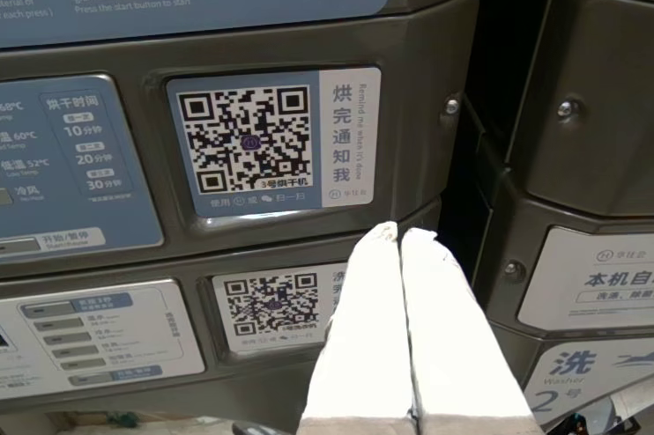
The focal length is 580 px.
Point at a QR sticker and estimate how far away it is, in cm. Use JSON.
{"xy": [249, 126], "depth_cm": 28.4}
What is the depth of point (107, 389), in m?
0.43
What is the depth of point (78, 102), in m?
0.26
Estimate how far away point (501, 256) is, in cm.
43.0
